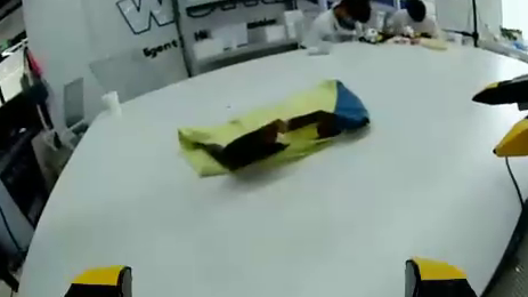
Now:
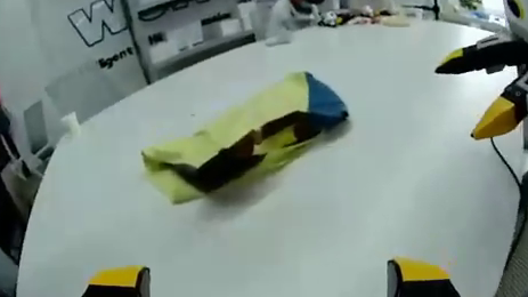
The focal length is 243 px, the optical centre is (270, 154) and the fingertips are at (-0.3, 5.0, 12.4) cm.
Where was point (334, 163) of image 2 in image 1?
[354, 162]
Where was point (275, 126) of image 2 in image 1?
[301, 121]
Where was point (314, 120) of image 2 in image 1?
[336, 121]
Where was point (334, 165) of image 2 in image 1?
[354, 163]
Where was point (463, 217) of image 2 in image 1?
[468, 224]
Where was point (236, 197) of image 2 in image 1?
[259, 177]
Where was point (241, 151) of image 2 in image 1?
[266, 136]
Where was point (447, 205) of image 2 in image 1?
[454, 211]
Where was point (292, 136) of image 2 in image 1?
[315, 132]
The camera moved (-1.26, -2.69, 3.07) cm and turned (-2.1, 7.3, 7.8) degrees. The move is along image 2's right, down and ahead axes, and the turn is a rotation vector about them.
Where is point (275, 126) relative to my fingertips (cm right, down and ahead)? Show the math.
Same point in image 1: (301, 121)
Lens distortion: small
Without the rotation = (301, 121) rotated by (2.1, -7.3, -7.8) degrees = (265, 110)
Parallax in y = 110 - 126 = -16 px
Pixels from centre = 110 - 154 = -44 px
Depth = (focal length * move down - pixels from centre * move ahead) / parallax = (243 * (-2.69) - (-44) * 3.07) / (-16) = (-653.67 - (-135.08)) / (-16) = -518.59 / (-16) = 32.4 cm
Right of the camera = (x - centre x) * depth / focal length = (275 - 270) * 32.4 / 243 = 0.7 cm
Down from the camera = (y - centre y) * depth / focal length = (126 - 154) * 32.4 / 243 = -3.7 cm
From the fingertips = (right, down, depth) - fingertips = (0.7, -3.7, 32.4) - (-0.3, 5.0, 12.4) = (1.0, -8.7, 20.0) cm
Would the fingertips close on that exact spot? no
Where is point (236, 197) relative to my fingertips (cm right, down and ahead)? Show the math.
Same point in image 1: (259, 177)
Lens distortion: small
Without the rotation = (259, 177) rotated by (2.1, -7.3, -7.8) degrees = (230, 172)
Parallax in y = 172 - 197 = -25 px
Pixels from centre = 172 - 154 = 18 px
Depth = (focal length * move down - pixels from centre * move ahead) / parallax = (243 * (-2.69) - 18 * 3.07) / (-25) = (-653.67 - 55.26) / (-25) = -708.93 / (-25) = 28.4 cm
Right of the camera = (x - centre x) * depth / focal length = (236 - 270) * 28.4 / 243 = -4.0 cm
Down from the camera = (y - centre y) * depth / focal length = (197 - 154) * 28.4 / 243 = 5.0 cm
From the fingertips = (right, down, depth) - fingertips = (-4.0, 5.0, 28.4) - (-0.3, 5.0, 12.4) = (-3.7, 0.0, 16.0) cm
Would the fingertips close on that exact spot? no
